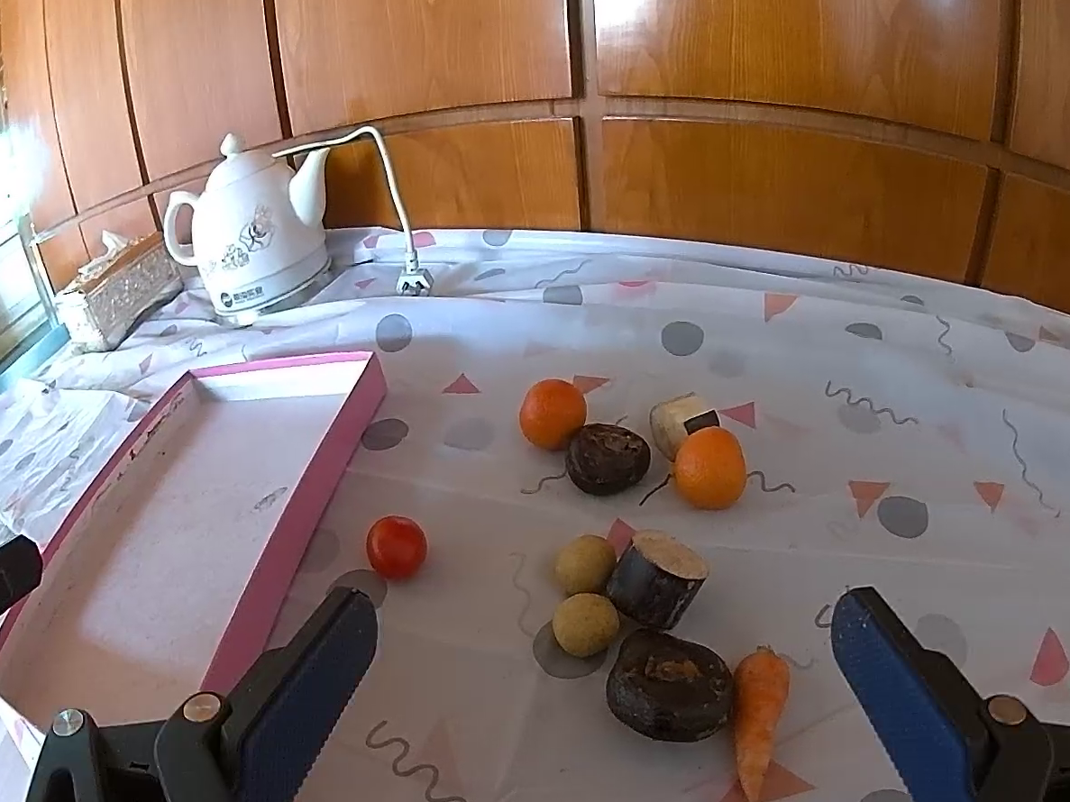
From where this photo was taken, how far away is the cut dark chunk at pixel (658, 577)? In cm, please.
roughly 20.7 cm
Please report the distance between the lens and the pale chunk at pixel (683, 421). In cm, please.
roughly 29.5 cm
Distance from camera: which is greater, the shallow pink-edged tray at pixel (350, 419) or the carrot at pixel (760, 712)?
the shallow pink-edged tray
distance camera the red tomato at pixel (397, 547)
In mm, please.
roughly 235 mm
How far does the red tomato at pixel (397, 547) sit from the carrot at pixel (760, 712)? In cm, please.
roughly 16.8 cm
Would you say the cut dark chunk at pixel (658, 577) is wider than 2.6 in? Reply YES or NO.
NO
